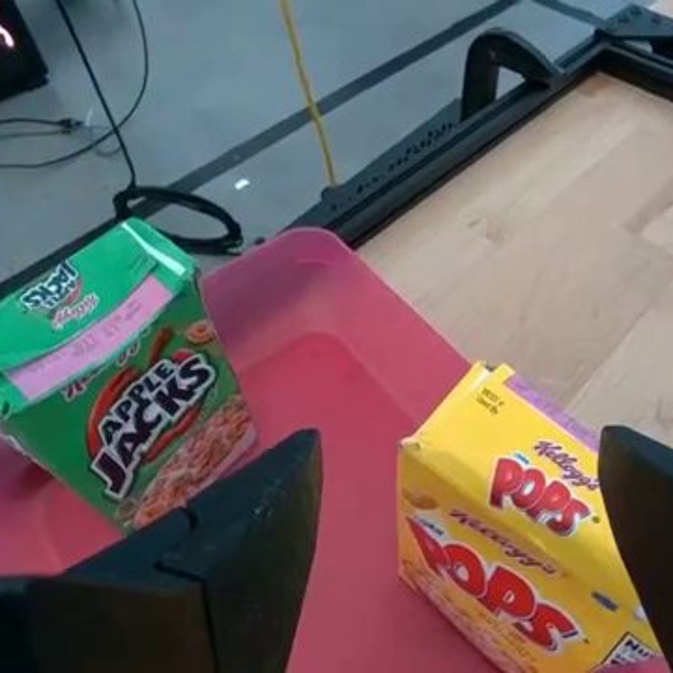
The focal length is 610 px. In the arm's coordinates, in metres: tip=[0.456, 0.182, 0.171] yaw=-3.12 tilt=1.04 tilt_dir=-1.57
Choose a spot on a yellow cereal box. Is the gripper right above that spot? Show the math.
Yellow cereal box: pixel (511, 558)
Going straight down, the gripper lands at: (412, 663)
Error right in the picture ≈ 0.023 m
Error up in the picture ≈ 0.008 m
Picture right, in the arm's axes = (cos(yaw), sin(yaw)) = (cos(-3.12), sin(-3.12)) = (-1.000, -0.022)
Picture up, in the arm's axes = (-sin(yaw), cos(yaw)) = (0.022, -1.000)
Move = error right · picture right + error up · picture up = 0.023 · (-1.000, -0.022) + 0.008 · (0.022, -1.000) = (-0.023, -0.009) m
Target = tip + move = (0.456, 0.182) + (-0.023, -0.009) = (0.433, 0.173) m
Length of the move = √((-0.023)² + (-0.009)²) = 0.025 m
Lined up (within 0.02 m)? 0.025 ≥ 0.02, so no
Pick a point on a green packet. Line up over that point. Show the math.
Green packet: pixel (86, 367)
Going straight down, the gripper lands at: (412, 663)
Error right in the picture ≈ -0.107 m
Error up in the picture ≈ 0.058 m
Picture right, in the arm's axes = (cos(yaw), sin(yaw)) = (cos(-3.12), sin(-3.12)) = (-1.000, -0.022)
Picture up, in the arm's axes = (-sin(yaw), cos(yaw)) = (0.022, -1.000)
Move = error right · picture right + error up · picture up = -0.107 · (-1.000, -0.022) + 0.058 · (0.022, -1.000) = (0.108, -0.056) m
Target = tip + move = (0.456, 0.182) + (0.108, -0.056) = (0.564, 0.126) m
Length of the move = √(0.108² + (-0.056)²) = 0.122 m
Lined up already (within 0.02 m)? 0.122 ≥ 0.02, so no
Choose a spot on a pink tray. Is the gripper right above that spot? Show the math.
Pink tray: pixel (348, 371)
Going straight down, the gripper lands at: (412, 663)
Error right in the picture ≈ -0.033 m
Error up in the picture ≈ 0.138 m
Picture right, in the arm's axes = (cos(yaw), sin(yaw)) = (cos(-3.12), sin(-3.12)) = (-1.000, -0.022)
Picture up, in the arm's axes = (-sin(yaw), cos(yaw)) = (0.022, -1.000)
Move = error right · picture right + error up · picture up = -0.033 · (-1.000, -0.022) + 0.138 · (0.022, -1.000) = (0.036, -0.137) m
Target = tip + move = (0.456, 0.182) + (0.036, -0.137) = (0.492, 0.045) m
Length of the move = √(0.036² + (-0.137)²) = 0.142 m
Lined up (within 0.02 m)? 0.142 ≥ 0.02, so no
